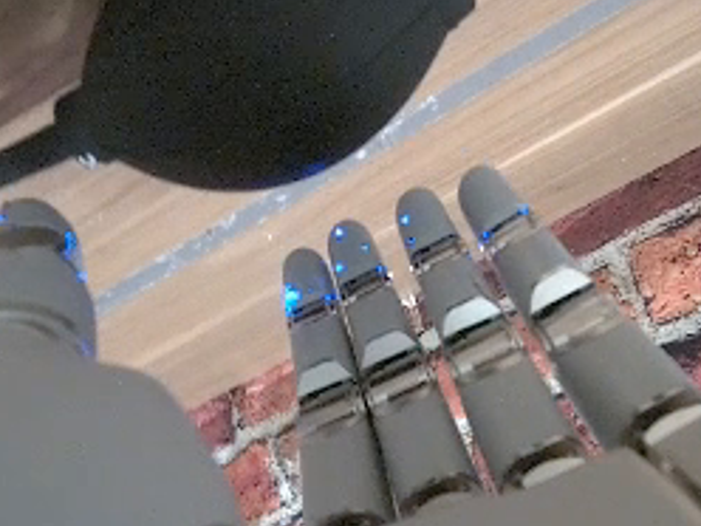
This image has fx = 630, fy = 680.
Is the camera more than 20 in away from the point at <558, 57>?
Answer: no
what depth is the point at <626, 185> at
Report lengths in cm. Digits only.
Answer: 48.5
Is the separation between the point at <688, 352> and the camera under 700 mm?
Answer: yes
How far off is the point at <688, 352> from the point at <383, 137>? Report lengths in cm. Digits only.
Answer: 28.2
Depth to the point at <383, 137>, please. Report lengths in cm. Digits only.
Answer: 26.1
